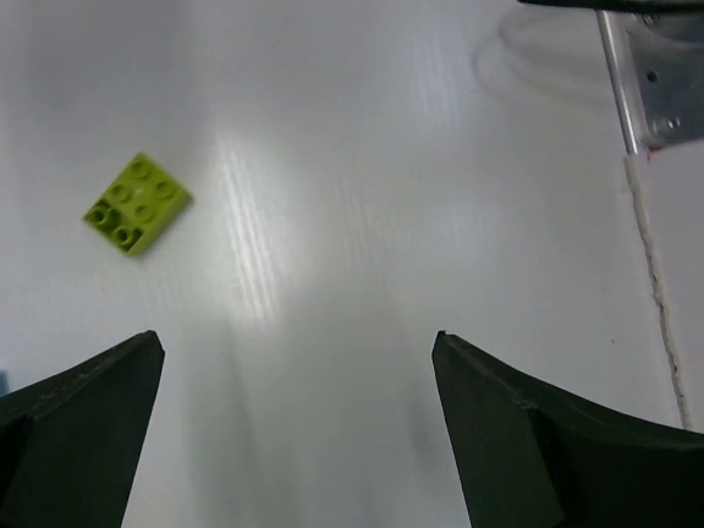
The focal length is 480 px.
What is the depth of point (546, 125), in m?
0.279
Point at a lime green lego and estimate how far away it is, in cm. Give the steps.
Position in the image: (143, 201)
Edge pixels: (109, 240), (167, 173)
Size in pixels = sqrt((167 - 109)^2 + (240 - 173)^2) = 89 px
True size ≈ 4.6 cm
Depth = focal length * true size / size in pixels = 480 * 4.6 / 89 = 24.8 cm
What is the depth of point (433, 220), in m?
0.275
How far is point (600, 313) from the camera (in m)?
0.276
